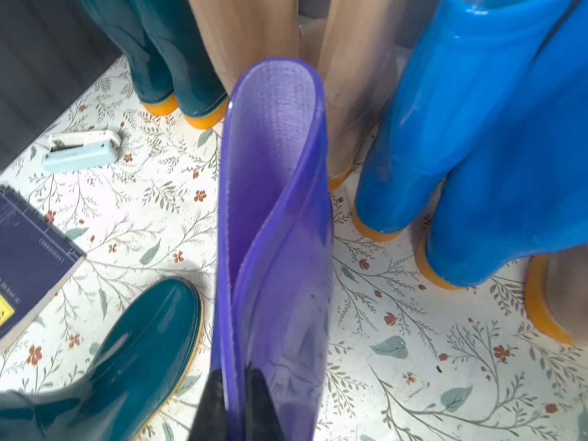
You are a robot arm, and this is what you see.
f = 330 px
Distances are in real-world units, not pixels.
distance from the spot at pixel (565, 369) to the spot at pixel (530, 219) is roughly 19 cm
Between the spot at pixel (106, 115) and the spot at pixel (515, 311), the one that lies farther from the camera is the spot at pixel (106, 115).
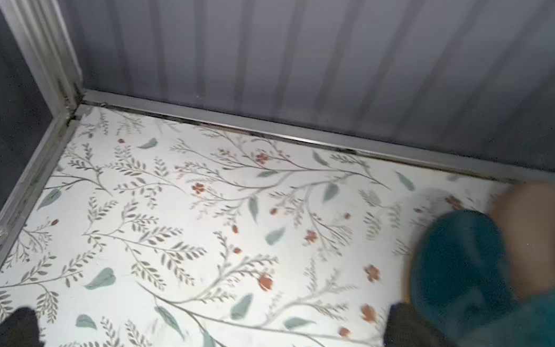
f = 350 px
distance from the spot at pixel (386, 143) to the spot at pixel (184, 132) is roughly 27 cm
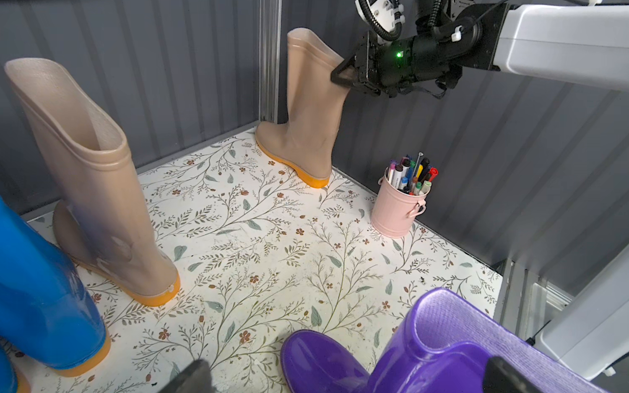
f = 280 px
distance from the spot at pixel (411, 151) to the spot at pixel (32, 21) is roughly 65 cm
